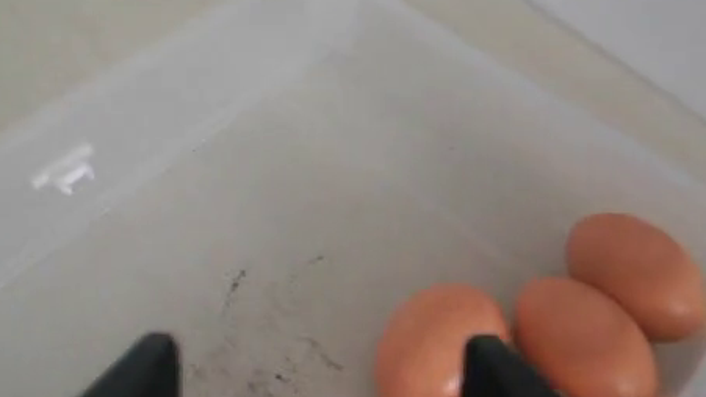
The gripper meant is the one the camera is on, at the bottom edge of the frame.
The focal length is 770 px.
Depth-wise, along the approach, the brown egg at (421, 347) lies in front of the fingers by 0.133m.
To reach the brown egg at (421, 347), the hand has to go right.
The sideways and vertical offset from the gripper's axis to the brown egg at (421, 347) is 0.033m right and 0.078m down.
